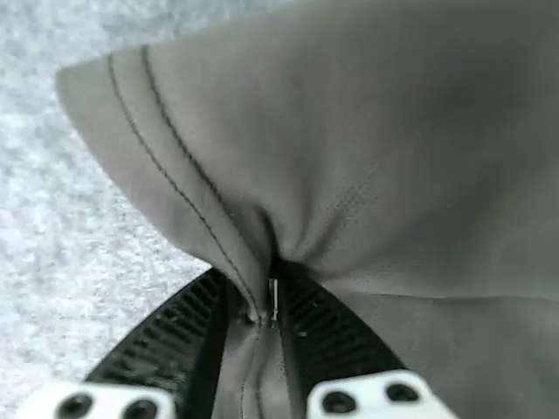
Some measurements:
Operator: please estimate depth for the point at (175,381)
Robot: approx. 3.3 in
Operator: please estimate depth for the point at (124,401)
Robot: approx. 2.9 in
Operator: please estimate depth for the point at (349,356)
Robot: approx. 3.5 in
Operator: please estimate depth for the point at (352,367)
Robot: approx. 3.4 in
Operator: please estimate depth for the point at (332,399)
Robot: approx. 3.0 in
